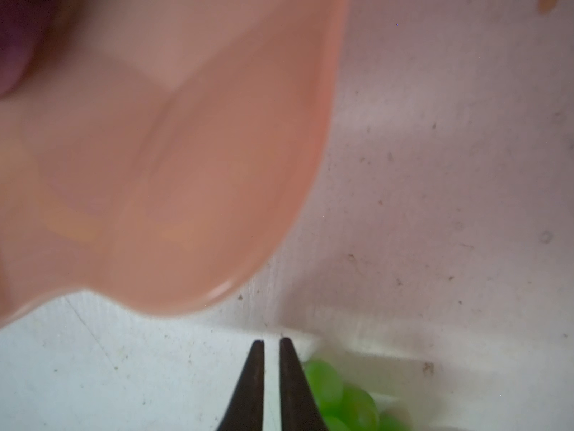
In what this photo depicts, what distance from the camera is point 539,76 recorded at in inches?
3.38

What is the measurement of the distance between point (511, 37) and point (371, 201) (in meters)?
0.065

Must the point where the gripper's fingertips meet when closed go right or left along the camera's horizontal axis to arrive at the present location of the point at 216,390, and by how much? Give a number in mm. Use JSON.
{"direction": "left", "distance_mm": 29}

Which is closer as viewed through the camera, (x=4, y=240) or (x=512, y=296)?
(x=4, y=240)

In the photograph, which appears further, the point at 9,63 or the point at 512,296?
the point at 512,296

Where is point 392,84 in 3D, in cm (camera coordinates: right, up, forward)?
(3.6, 4.2, 8.5)

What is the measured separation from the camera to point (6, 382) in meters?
0.118

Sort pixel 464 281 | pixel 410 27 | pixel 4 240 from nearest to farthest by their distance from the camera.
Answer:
pixel 4 240 → pixel 410 27 → pixel 464 281

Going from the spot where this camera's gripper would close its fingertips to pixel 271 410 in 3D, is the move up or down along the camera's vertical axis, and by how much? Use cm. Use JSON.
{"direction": "down", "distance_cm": 4.3}

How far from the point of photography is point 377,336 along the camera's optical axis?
112mm

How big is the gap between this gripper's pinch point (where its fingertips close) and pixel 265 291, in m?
0.023

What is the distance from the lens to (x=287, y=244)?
0.102 meters

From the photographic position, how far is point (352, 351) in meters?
0.114

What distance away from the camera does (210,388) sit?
0.392ft

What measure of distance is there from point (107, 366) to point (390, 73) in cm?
17.4

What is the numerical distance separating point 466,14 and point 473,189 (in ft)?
0.179

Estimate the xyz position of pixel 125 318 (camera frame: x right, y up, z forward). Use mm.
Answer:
(-76, -45, 109)

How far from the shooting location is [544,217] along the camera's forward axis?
98 millimetres

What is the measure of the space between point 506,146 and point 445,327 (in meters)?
0.072

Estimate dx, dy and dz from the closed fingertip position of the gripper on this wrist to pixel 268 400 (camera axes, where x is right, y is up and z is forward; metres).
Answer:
(-0.002, -0.037, 0.027)

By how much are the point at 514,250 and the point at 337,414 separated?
0.093 metres

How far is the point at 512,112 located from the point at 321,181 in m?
0.069

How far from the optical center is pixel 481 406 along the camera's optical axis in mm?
121

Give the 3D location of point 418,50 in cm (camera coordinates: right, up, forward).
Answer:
(4.3, 5.2, 8.3)

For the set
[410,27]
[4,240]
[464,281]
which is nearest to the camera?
[4,240]

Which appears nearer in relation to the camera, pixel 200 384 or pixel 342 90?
pixel 342 90

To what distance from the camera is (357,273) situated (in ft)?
0.342
